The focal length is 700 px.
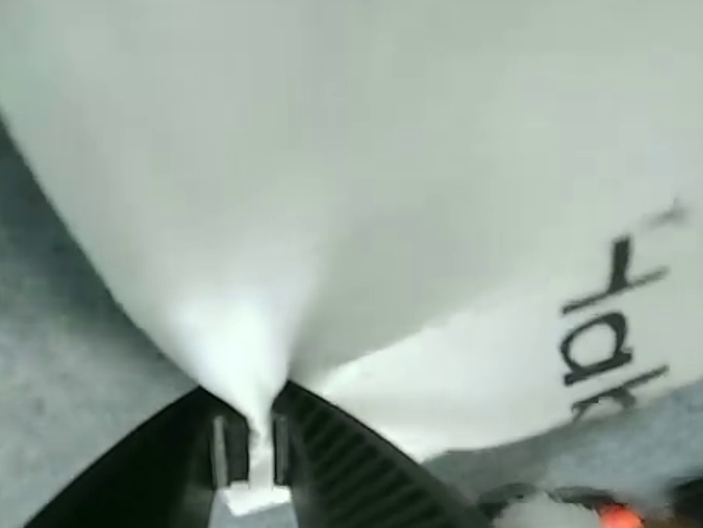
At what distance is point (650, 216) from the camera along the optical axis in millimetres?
125

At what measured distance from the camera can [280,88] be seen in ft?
0.270

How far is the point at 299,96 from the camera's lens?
0.276ft

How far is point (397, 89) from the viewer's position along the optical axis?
3.47 inches

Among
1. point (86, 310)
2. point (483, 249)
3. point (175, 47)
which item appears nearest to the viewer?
point (175, 47)

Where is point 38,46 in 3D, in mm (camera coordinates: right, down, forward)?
(-31, -22, 69)

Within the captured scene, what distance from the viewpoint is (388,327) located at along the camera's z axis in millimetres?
124

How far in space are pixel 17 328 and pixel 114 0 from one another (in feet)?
0.163

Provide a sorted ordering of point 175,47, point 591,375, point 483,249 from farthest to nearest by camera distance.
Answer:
point 591,375
point 483,249
point 175,47

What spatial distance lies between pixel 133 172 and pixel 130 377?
0.042m

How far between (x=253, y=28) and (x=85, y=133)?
2.2 cm

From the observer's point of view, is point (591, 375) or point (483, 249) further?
point (591, 375)

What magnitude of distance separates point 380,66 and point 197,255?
0.113 feet

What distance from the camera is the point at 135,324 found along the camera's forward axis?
4.03 inches

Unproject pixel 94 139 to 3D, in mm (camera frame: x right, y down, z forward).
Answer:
(-29, -14, 78)

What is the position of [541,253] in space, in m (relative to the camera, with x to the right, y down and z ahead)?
(0.032, -0.002, 0.123)

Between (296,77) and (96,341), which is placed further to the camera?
(96,341)

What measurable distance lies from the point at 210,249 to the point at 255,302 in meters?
0.016

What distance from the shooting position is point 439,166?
100 mm

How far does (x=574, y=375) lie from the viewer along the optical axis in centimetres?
16.3

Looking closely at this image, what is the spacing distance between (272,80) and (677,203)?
0.256 feet

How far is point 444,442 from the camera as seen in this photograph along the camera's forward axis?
0.166 metres

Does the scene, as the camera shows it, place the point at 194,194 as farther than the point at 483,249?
No
